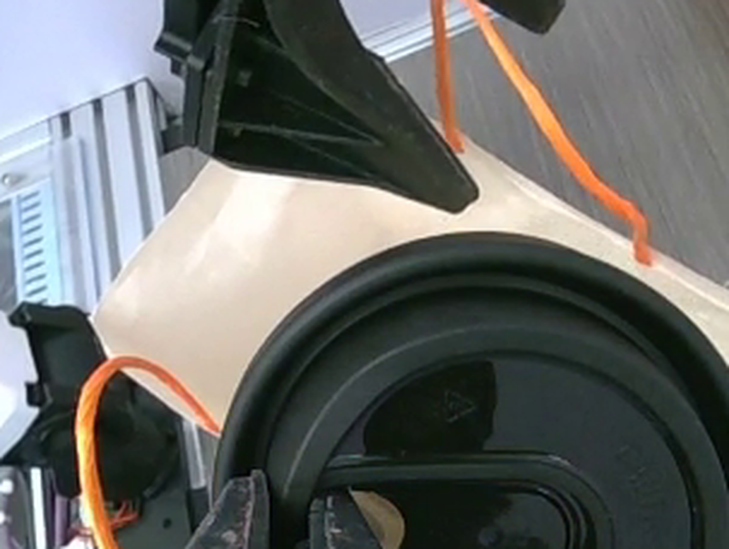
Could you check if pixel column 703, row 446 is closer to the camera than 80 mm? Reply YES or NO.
NO
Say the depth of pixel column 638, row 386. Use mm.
Close to 139 mm.
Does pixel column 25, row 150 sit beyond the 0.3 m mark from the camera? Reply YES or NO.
YES
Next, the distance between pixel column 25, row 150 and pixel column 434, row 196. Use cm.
That's roughly 57.0 cm.
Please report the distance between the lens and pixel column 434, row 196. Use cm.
Approximately 28.6 cm.
